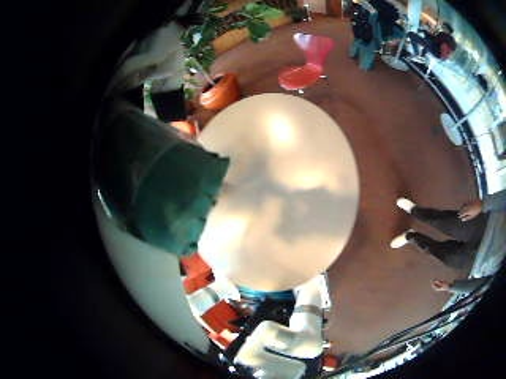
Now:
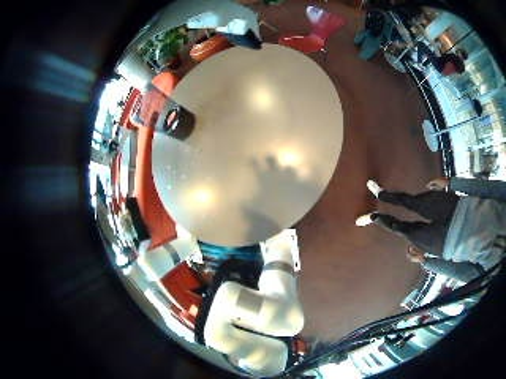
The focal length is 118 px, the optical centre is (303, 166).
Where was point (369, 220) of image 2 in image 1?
[404, 240]
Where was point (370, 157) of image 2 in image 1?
[396, 173]
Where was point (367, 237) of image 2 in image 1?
[403, 259]
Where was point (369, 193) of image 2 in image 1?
[401, 211]
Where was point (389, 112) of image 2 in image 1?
[405, 119]
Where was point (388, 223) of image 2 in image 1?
[420, 245]
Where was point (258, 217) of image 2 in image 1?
[287, 270]
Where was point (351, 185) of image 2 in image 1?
[381, 207]
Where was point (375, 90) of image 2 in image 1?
[384, 100]
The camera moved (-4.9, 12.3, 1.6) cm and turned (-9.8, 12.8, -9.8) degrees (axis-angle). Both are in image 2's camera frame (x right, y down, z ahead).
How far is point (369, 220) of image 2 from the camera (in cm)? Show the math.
Match in image 1: (404, 240)
Lens distortion: too large to triangulate
Estimated depth ≈ 95.4 cm
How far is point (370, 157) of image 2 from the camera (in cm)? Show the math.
Match in image 1: (396, 173)
Lens distortion: too large to triangulate
Estimated depth ≈ 120.5 cm
